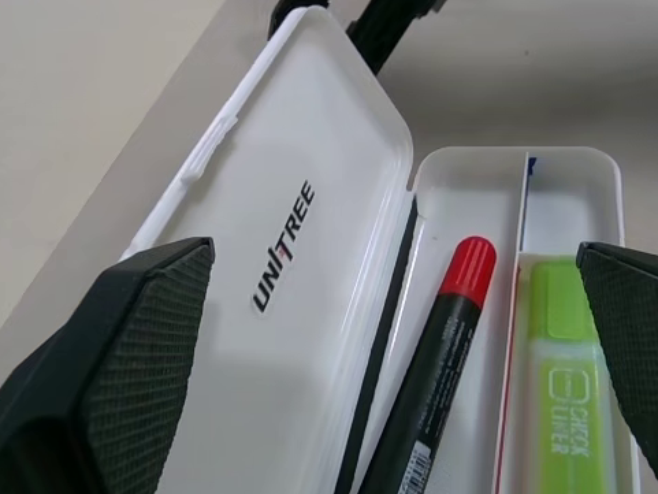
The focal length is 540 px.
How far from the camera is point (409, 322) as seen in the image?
0.212 m

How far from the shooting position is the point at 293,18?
186 millimetres

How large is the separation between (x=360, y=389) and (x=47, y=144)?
278 millimetres

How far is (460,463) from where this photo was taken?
178 mm

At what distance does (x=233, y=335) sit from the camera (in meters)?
0.150

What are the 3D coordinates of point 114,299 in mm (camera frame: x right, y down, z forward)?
(-28, 7, 72)

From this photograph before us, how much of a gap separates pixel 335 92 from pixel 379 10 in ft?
0.223

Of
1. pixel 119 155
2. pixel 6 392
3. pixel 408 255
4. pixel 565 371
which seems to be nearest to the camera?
pixel 6 392

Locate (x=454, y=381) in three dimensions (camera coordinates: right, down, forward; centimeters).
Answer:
(4.2, 4.5, 18.2)

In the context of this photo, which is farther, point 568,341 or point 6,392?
point 568,341

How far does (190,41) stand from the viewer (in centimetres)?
38.8

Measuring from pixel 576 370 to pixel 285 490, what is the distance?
97 mm

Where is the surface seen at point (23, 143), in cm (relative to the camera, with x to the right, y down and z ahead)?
(-20.2, -6.9, 36.4)

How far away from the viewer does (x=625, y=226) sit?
20.9 cm

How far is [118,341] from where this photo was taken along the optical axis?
66 millimetres

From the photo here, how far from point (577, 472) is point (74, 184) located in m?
0.296

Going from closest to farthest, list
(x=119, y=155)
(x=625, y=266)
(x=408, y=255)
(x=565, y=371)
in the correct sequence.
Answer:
1. (x=625, y=266)
2. (x=565, y=371)
3. (x=408, y=255)
4. (x=119, y=155)

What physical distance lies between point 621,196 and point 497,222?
0.163 ft

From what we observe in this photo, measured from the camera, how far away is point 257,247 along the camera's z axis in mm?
162

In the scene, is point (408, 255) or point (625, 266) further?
point (408, 255)

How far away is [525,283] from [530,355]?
0.029 metres

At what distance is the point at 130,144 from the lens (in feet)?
1.097

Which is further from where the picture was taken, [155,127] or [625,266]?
[155,127]
